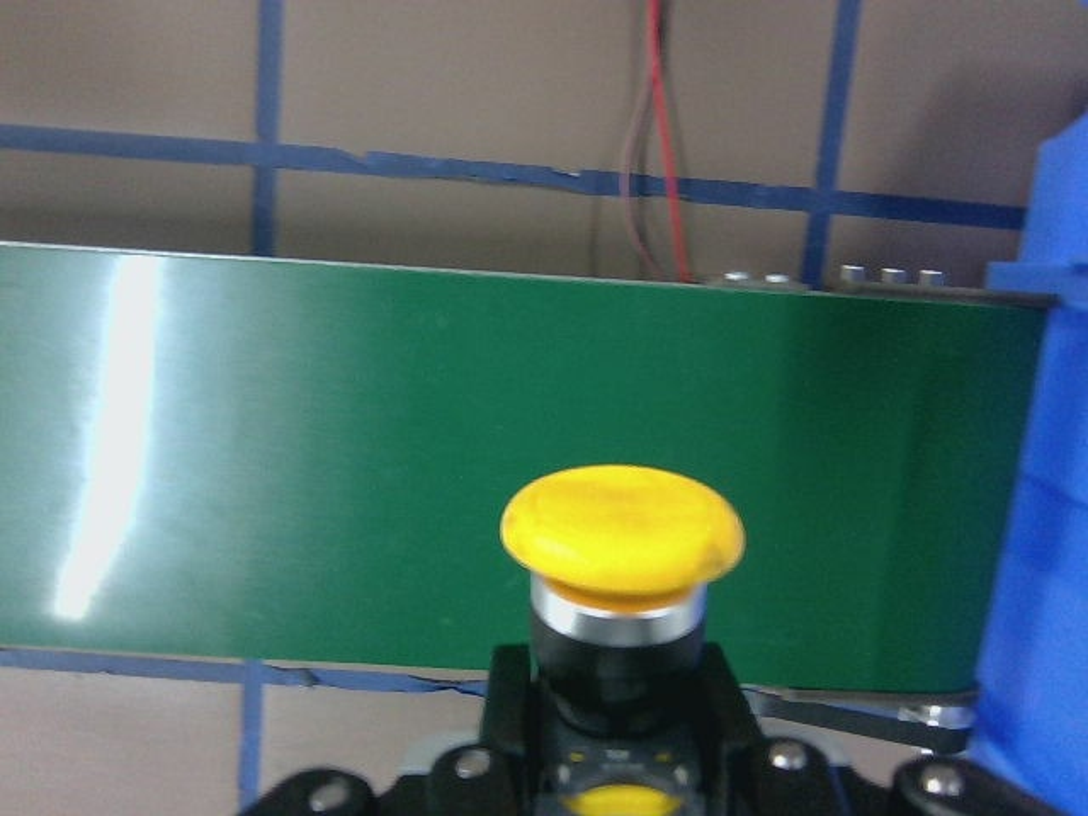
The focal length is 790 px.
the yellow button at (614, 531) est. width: 4.4 centimeters
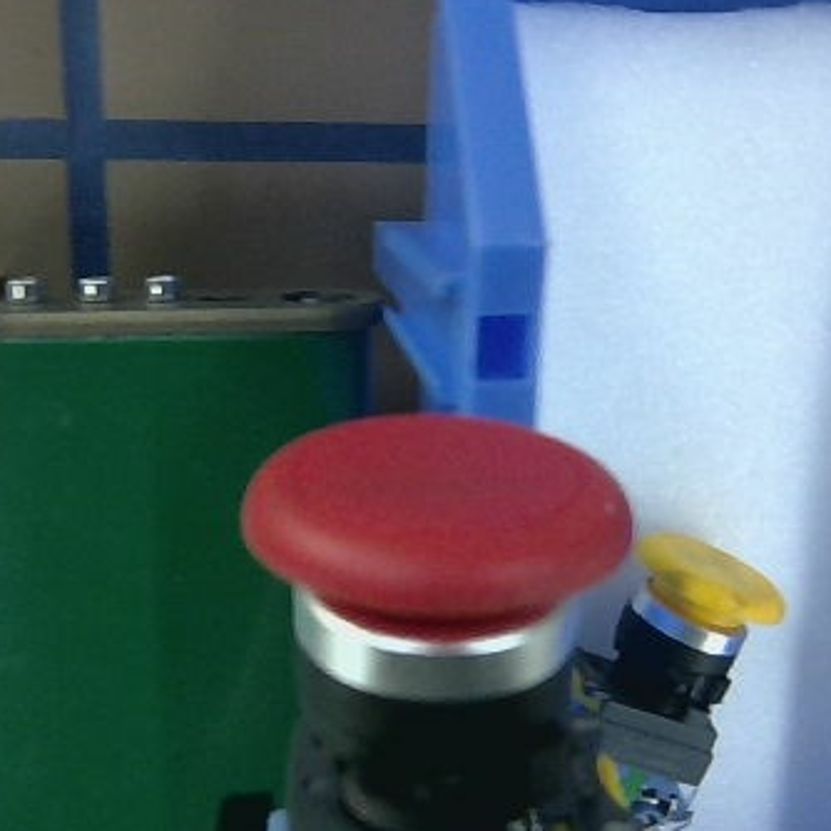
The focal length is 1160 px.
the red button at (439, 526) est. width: 4.5 centimeters
